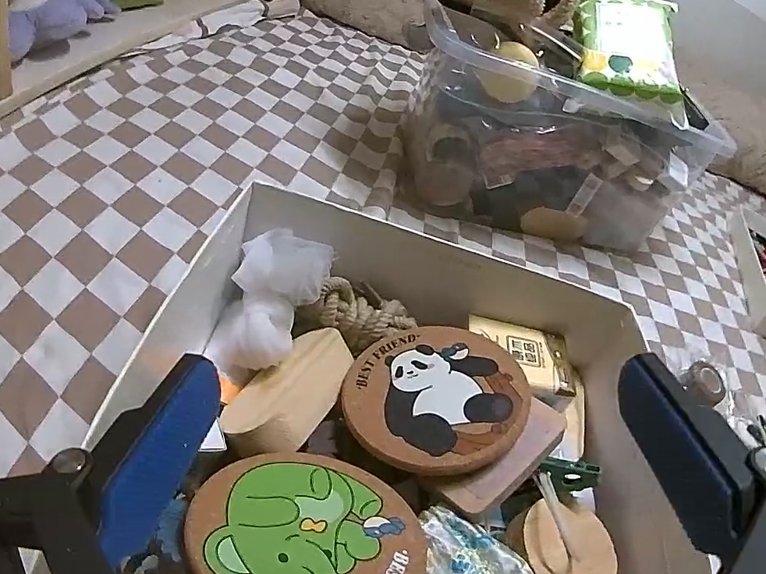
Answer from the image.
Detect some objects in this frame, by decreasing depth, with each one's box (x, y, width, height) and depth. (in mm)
1. beige rope bundle: [296, 276, 121, 79]; 277 mm
2. round panda coaster: [341, 327, 190, 149]; 228 mm
3. wooden block: [219, 328, 135, 128]; 208 mm
4. wooden block: [422, 400, 144, 118]; 195 mm

